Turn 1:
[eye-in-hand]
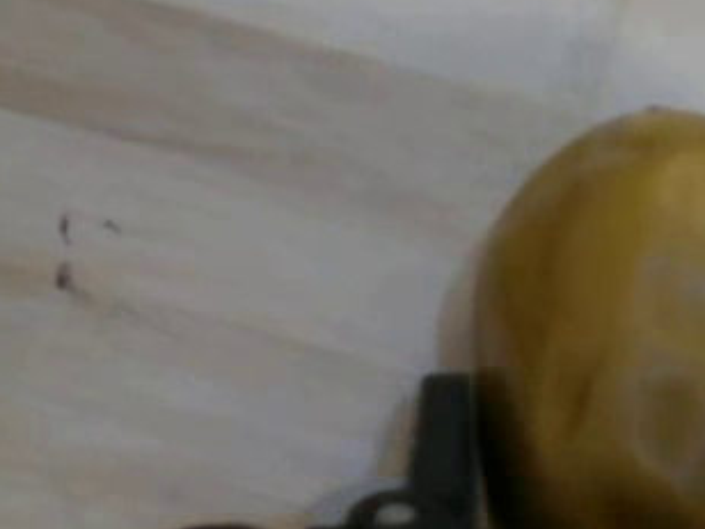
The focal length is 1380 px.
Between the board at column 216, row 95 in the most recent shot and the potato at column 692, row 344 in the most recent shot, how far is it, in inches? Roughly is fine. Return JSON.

{"estimate_in": 4}

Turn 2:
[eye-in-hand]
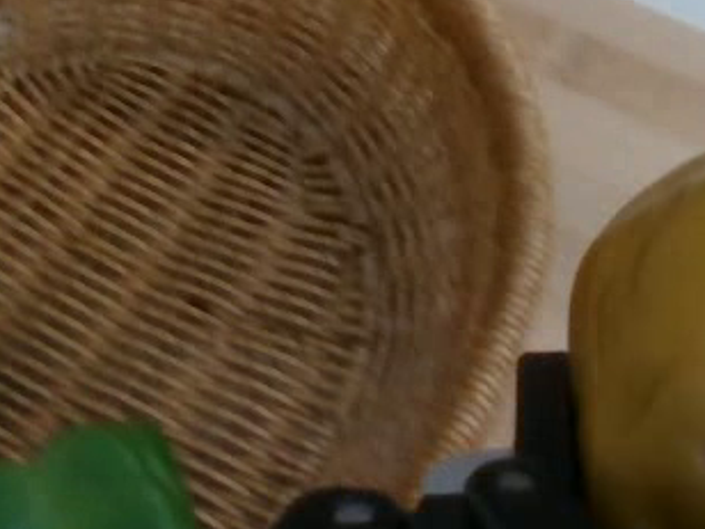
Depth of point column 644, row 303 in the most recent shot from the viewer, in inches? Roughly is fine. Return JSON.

{"estimate_in": 6}

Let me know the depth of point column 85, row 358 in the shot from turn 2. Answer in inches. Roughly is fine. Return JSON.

{"estimate_in": 16}

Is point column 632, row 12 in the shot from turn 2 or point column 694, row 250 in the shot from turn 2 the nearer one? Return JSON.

{"estimate": "point column 694, row 250 in the shot from turn 2"}

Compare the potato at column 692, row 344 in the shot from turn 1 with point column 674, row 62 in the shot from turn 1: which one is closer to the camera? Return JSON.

{"estimate": "potato at column 692, row 344 in the shot from turn 1"}

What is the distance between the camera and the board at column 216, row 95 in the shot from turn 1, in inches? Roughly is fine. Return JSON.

{"estimate_in": 9}

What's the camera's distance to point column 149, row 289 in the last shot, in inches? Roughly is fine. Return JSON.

{"estimate_in": 17}

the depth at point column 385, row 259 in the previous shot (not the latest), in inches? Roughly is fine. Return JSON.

{"estimate_in": 9}

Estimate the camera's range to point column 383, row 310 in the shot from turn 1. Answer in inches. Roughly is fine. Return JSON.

{"estimate_in": 9}

